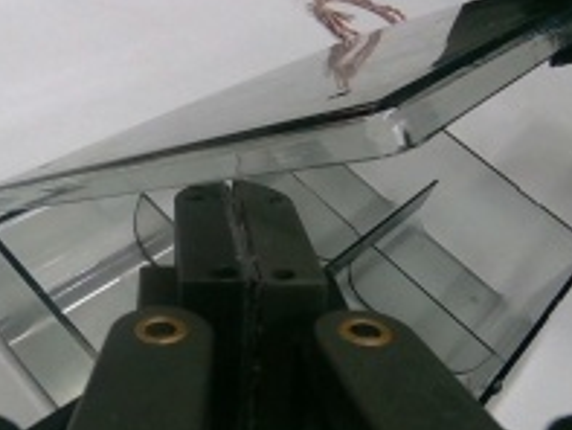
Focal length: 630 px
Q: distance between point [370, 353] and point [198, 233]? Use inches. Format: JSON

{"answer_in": 1.4}

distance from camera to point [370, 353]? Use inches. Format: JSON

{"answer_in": 2.9}

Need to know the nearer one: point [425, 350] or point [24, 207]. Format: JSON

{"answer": "point [425, 350]"}

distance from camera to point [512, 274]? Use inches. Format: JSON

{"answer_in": 10.8}

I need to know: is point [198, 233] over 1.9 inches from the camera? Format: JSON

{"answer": true}

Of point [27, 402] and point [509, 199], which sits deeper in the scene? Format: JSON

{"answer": "point [509, 199]"}

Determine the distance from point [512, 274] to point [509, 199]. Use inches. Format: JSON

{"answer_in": 1.3}

